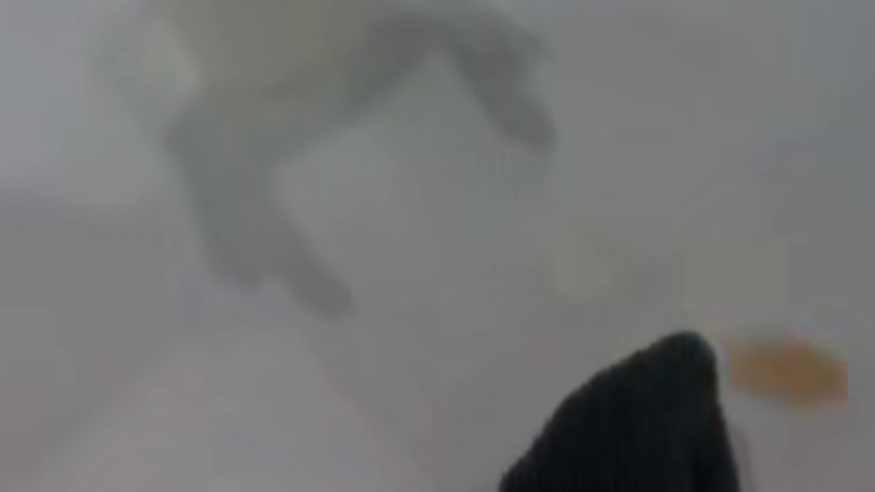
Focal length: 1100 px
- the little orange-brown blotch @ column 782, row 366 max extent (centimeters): 2.6
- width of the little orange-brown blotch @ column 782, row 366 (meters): 0.016
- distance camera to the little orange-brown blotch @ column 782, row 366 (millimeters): 266
